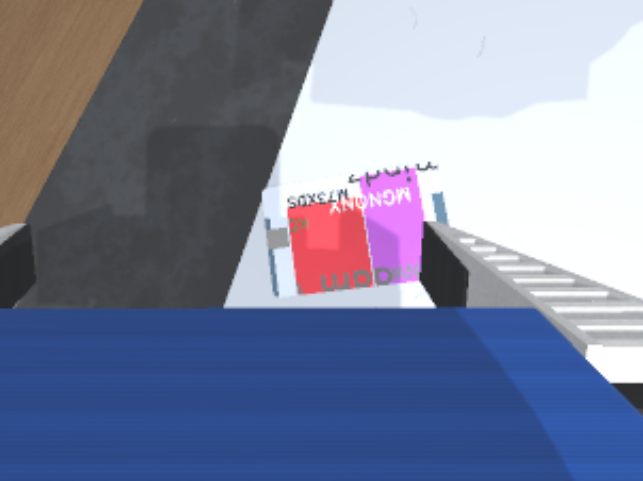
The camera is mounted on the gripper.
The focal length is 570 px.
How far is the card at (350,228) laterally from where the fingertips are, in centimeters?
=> Best guess: 5.0 centimeters to the right.
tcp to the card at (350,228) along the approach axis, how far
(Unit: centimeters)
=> Roughly 12.3 centimeters ahead of the tips.
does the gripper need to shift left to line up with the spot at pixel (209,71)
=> Yep.
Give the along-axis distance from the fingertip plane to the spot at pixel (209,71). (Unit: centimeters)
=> 17.8 centimeters.
